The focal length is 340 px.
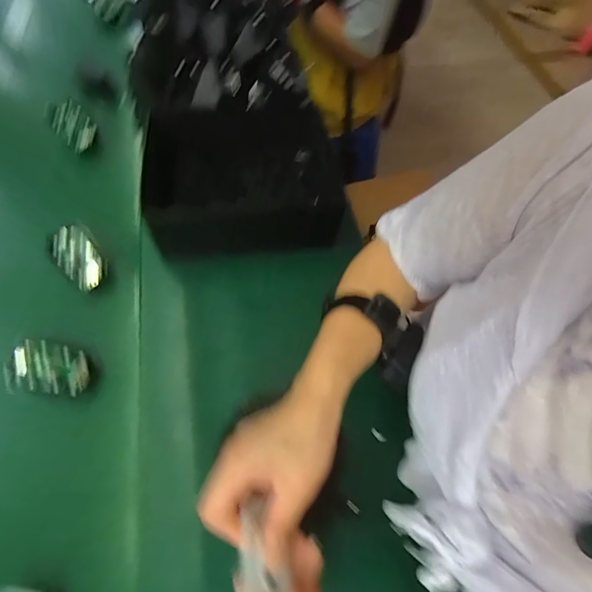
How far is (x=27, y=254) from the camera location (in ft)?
5.550

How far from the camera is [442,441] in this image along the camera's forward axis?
226 mm

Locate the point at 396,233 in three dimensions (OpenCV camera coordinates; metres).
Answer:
(0.091, -0.057, 0.307)

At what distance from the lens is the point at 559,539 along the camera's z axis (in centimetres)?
16.9

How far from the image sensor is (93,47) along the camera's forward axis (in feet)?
3.983

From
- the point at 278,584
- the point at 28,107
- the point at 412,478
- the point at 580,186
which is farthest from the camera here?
the point at 28,107

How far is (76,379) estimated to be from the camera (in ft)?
1.125

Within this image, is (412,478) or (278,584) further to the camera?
(412,478)

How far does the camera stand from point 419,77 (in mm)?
1557

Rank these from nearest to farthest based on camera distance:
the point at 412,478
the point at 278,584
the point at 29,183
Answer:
the point at 278,584 < the point at 412,478 < the point at 29,183

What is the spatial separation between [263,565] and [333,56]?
0.919 metres

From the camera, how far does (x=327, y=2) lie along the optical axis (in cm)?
70.1

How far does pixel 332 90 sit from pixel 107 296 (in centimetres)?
171.2

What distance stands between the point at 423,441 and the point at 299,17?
874 mm

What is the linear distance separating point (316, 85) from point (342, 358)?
0.801m

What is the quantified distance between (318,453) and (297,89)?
1.882 feet

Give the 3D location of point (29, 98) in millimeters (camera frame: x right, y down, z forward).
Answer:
(-1052, -782, 1315)

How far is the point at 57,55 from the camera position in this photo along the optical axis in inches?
46.94

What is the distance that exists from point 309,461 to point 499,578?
11.9cm

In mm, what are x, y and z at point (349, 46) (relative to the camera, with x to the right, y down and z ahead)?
(118, -552, 742)

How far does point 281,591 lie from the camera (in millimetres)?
219

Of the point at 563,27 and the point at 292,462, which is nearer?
the point at 292,462

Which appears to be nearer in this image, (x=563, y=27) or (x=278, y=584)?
(x=278, y=584)
